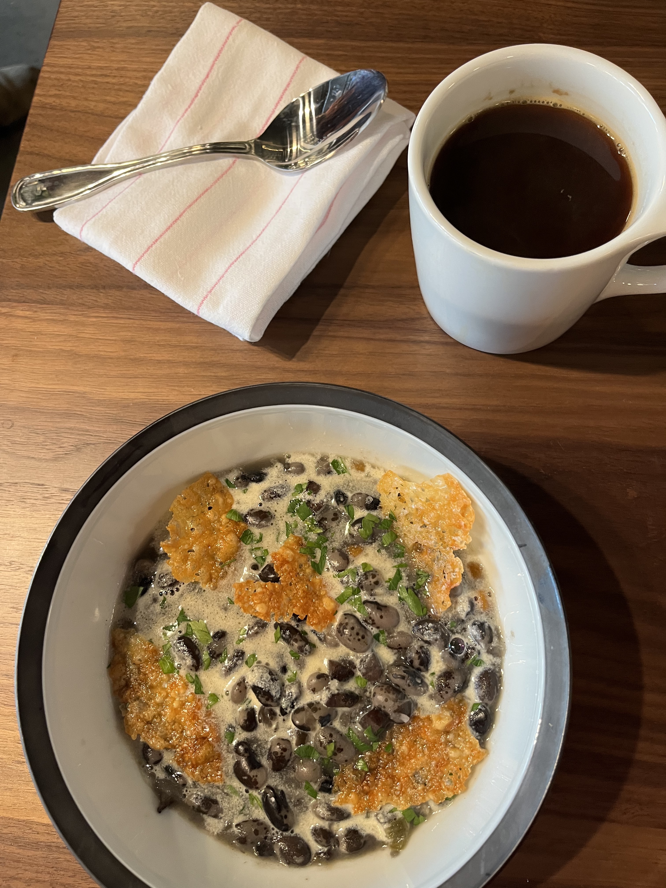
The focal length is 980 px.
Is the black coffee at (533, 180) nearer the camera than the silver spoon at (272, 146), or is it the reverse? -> the black coffee
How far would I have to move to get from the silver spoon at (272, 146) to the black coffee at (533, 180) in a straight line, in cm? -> 12.4 centimeters
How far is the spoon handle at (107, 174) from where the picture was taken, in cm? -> 43.4 centimeters
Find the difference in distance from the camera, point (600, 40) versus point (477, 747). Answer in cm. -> 8.8 centimeters
